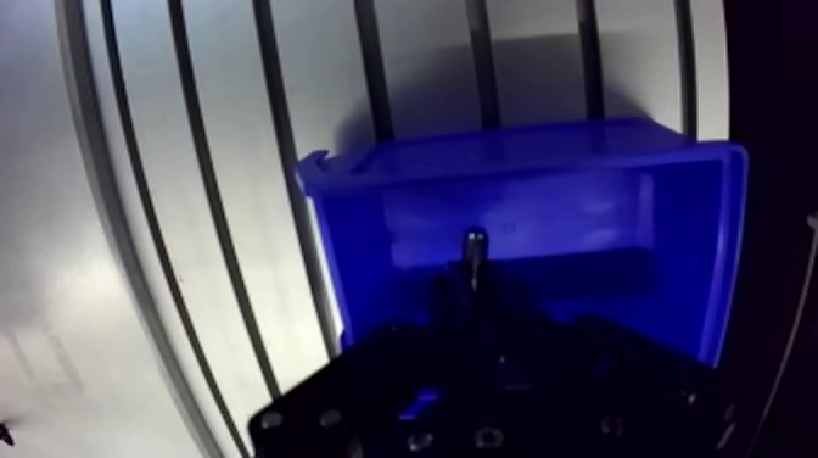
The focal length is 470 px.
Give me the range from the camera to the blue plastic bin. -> ~0.212 metres
